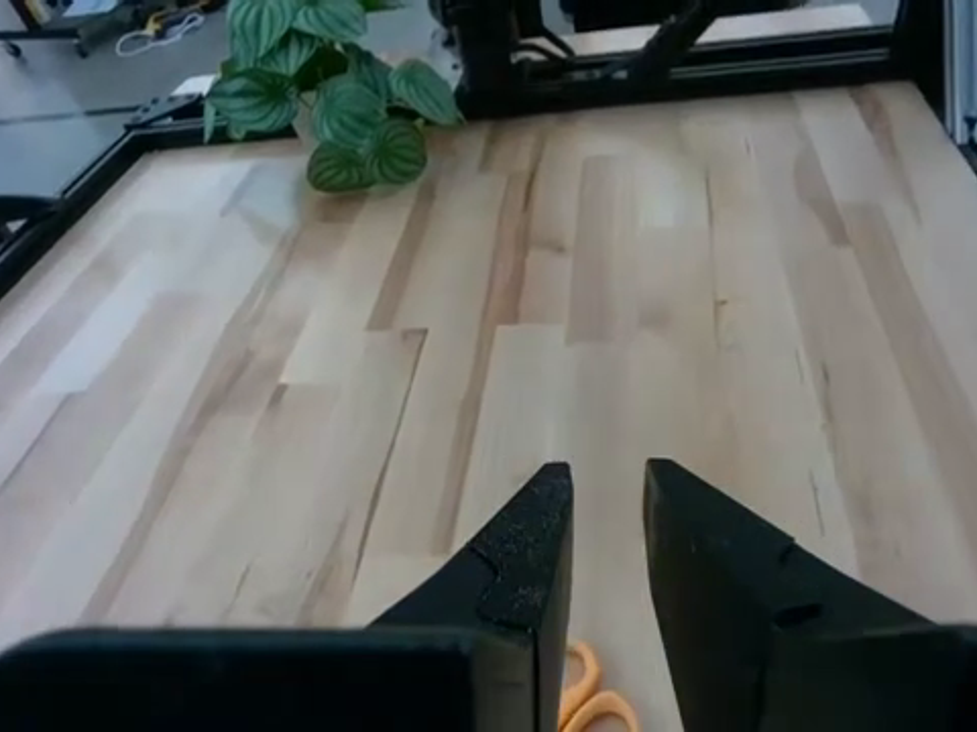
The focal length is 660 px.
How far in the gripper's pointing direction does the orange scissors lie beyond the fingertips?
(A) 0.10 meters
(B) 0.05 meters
(A)

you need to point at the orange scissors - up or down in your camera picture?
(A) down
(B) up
(A)

